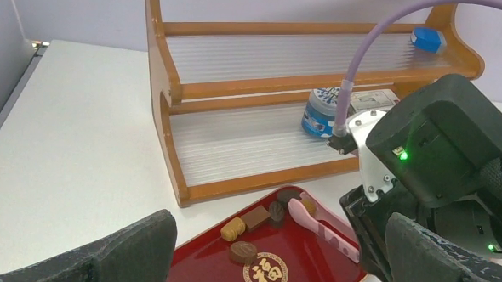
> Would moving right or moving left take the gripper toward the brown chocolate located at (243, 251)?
Left.
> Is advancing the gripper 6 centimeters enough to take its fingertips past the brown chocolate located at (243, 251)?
No.
